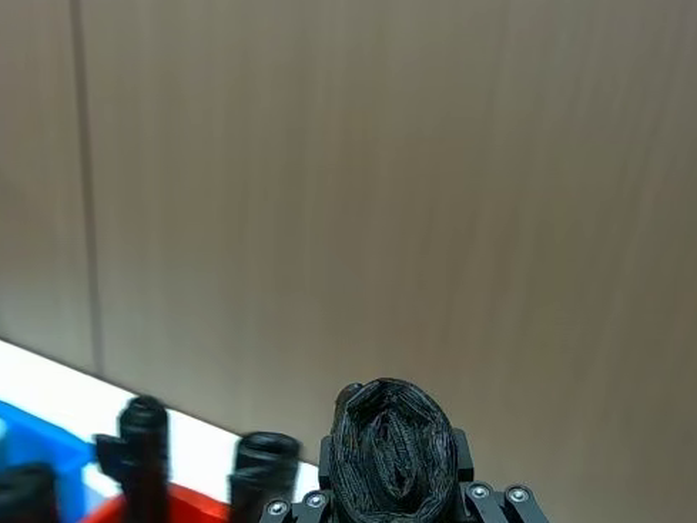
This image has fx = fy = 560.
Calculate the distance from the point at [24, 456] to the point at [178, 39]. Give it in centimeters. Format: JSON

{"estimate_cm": 40.9}

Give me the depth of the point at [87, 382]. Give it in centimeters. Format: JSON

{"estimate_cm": 71.2}

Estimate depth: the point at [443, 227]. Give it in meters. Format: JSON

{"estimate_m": 0.476}

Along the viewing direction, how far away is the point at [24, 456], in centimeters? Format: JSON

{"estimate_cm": 51.5}

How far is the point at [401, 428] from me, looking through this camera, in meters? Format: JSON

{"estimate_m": 0.143}

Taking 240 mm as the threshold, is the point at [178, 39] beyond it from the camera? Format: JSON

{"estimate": true}

